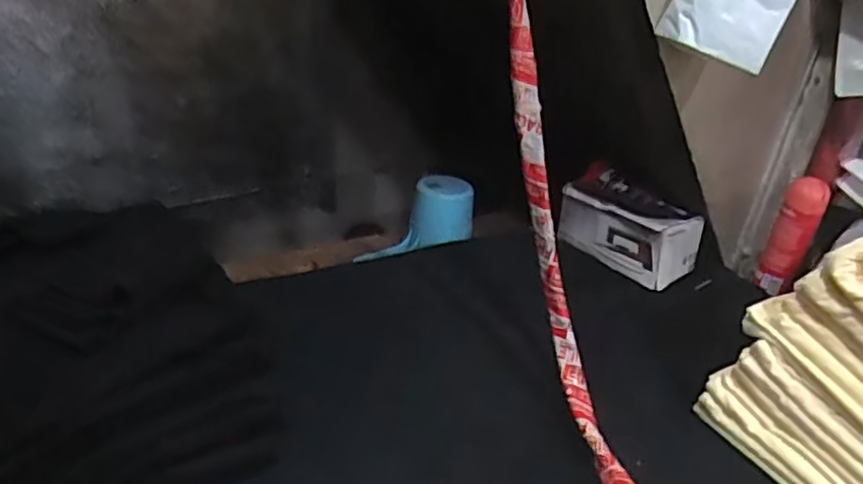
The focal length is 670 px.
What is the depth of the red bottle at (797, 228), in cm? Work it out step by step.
Edge pixels: (815, 177), (768, 294)
Real span: about 21.6 cm
Span in the image = sqrt((815 - 768)^2 + (294 - 177)^2) = 126 px
Distance from the camera = focal length * real span / span in the image = 670 * 21.6 / 126 = 114.9 cm
